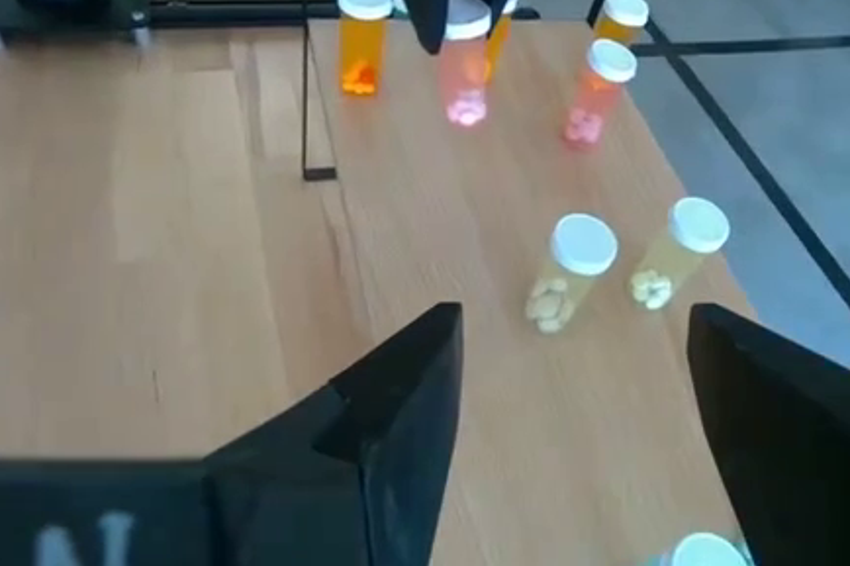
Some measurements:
> distance from fingertips to the pink bottle @ (610, 71)?
258 mm
> What's the approach-axis offset to the white cap @ (582, 237) from the fingertips?
144 mm
> Is the white cap @ (582, 237) left or right of the robot hand?
Right
